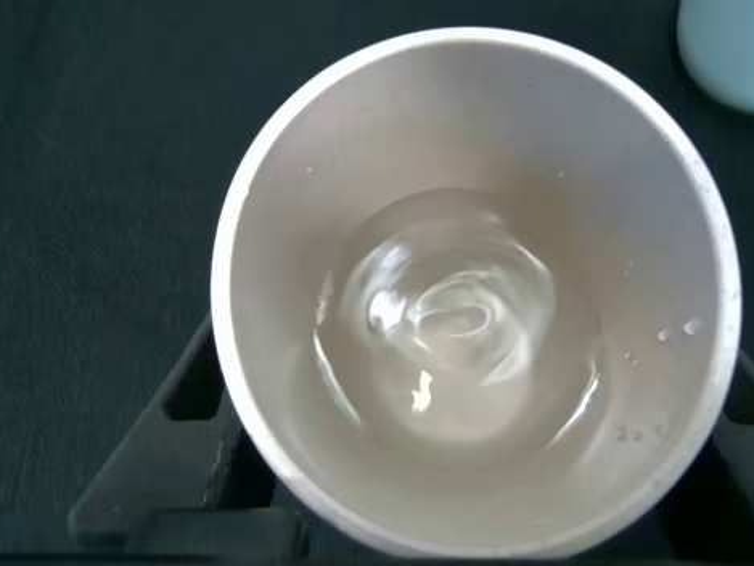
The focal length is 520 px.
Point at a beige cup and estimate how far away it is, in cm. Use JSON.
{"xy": [478, 110], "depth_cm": 9.5}
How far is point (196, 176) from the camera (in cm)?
19.7
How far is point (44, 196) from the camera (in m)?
0.199
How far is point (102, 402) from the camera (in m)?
0.176
